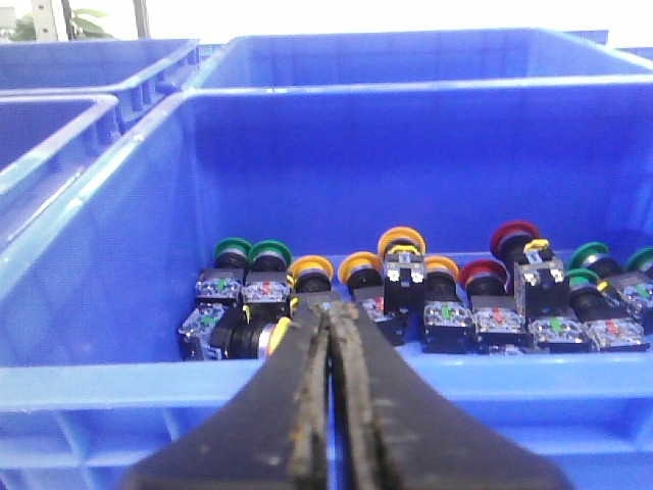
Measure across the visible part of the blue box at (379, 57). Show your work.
Physical span ≈ 42.2 cm
Opposite edges: (204, 63), (614, 51)
Span in the image = √((614 − 204)² + (63 − 51)²) = 410 px
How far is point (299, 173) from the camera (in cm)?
43.2
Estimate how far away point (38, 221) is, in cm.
21.6
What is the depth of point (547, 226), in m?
0.47
